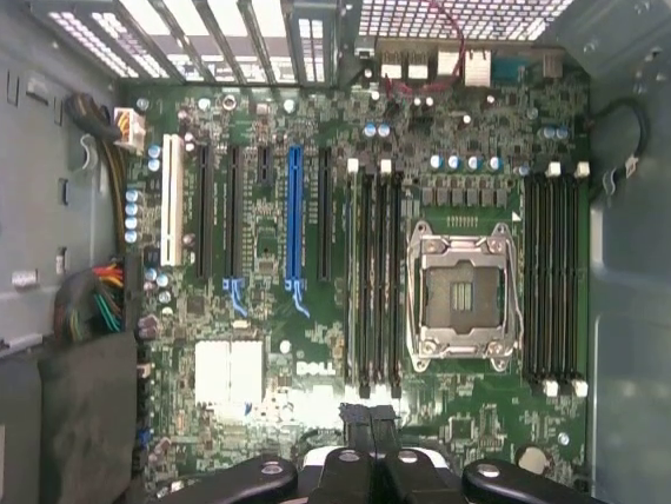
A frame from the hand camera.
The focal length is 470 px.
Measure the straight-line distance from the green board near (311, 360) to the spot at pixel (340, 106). About 0.178 metres.
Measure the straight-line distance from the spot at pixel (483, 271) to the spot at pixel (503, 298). About 0.024 metres.
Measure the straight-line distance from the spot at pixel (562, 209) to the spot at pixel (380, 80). About 0.156 metres.
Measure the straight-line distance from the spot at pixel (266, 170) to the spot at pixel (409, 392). About 0.183 metres.
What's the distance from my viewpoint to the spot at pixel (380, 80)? Depth: 0.321 metres.
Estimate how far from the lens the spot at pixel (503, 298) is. Depth: 0.321 metres.
